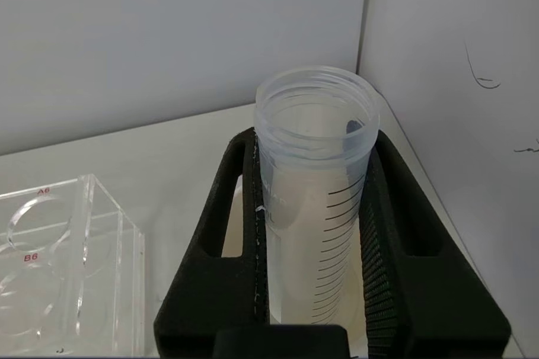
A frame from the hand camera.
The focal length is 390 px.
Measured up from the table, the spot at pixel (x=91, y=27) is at 8 centimeters.
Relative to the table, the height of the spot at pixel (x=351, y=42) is 3 centimeters.
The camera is 23 centimeters above the table.
